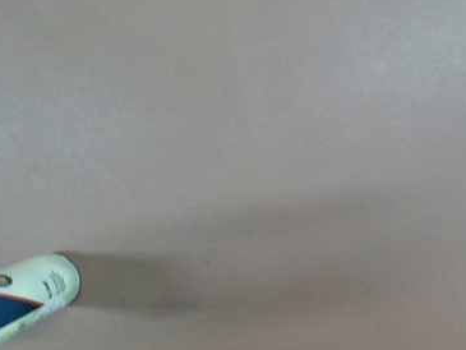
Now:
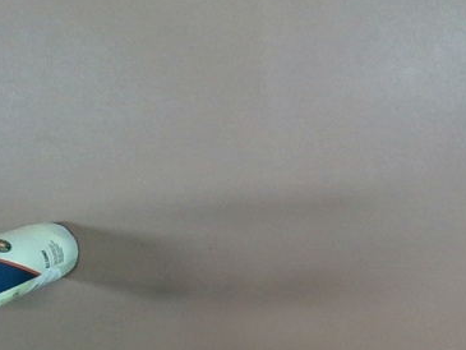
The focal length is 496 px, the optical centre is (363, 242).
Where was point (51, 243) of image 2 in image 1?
[52, 273]
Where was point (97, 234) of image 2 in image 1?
[96, 260]
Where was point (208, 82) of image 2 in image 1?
[186, 99]
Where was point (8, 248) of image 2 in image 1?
[9, 282]
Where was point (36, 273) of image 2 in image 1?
[39, 304]
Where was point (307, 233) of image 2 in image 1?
[299, 236]
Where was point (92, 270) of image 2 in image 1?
[95, 295]
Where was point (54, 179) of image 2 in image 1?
[48, 211]
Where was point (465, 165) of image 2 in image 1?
[447, 152]
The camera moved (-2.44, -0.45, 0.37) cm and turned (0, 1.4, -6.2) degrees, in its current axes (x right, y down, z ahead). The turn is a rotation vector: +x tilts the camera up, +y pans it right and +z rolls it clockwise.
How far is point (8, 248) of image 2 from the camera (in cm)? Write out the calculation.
Match in image 1: (9, 282)
Lens distortion: too large to triangulate
Depth by eye ≈ 52.2 cm
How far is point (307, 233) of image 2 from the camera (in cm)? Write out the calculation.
Match in image 1: (299, 236)
Lens distortion: small
Corrected for the turn = (299, 236) rotated by (0, -1.4, 6.2) degrees = (288, 228)
Shift in x = 288 - 307 = -19 px
Pixels from centre = 288 - 363 = -75 px
Depth = (focal length × move right - pixels from centre × move ahead) / shift = (496 × (-2.44) - (-75) × 0.37) / (-19) = (-1210.24 - (-27.75)) / (-19) = -1182.49 / (-19) = 62.2 cm
